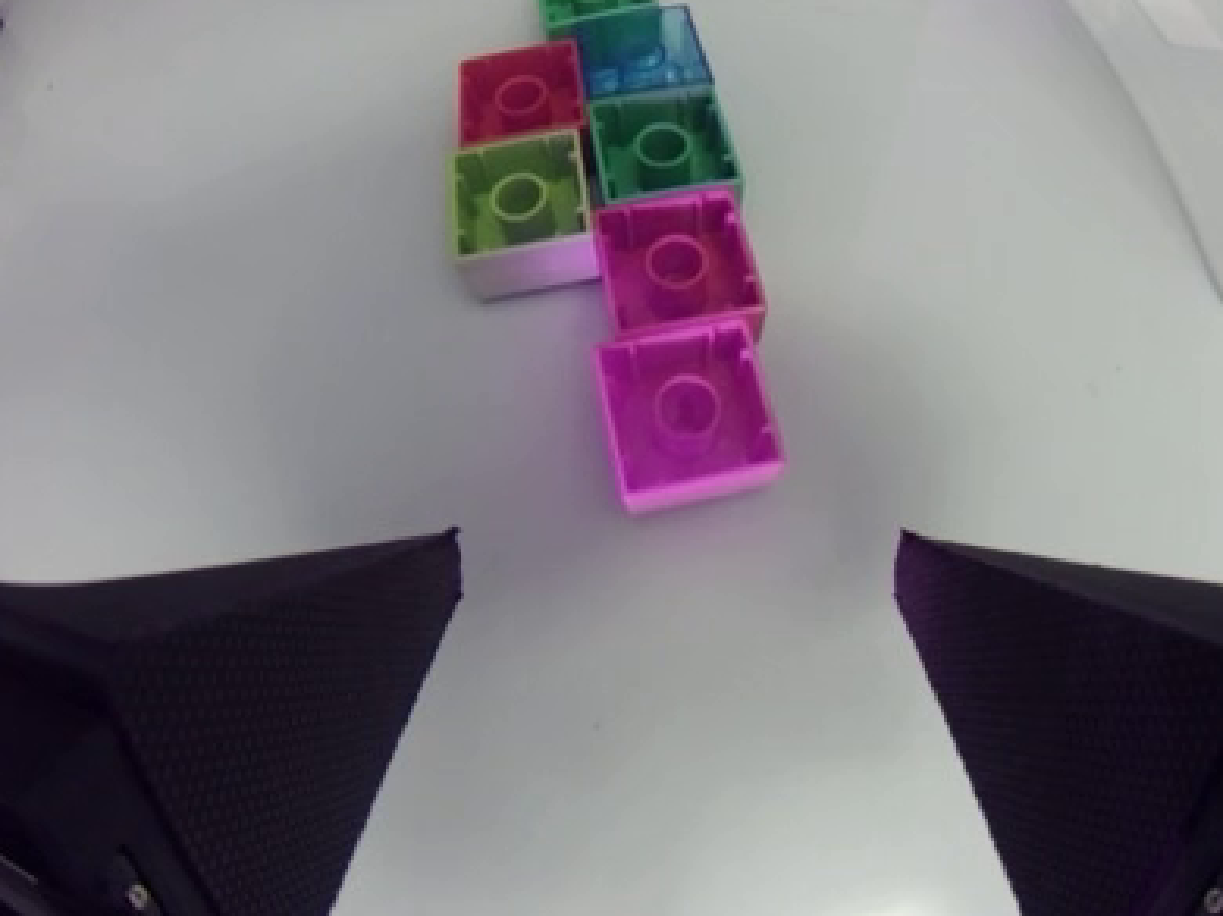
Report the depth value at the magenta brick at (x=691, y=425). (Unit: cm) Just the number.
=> 14.2
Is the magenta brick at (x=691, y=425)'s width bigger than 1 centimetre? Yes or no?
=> yes
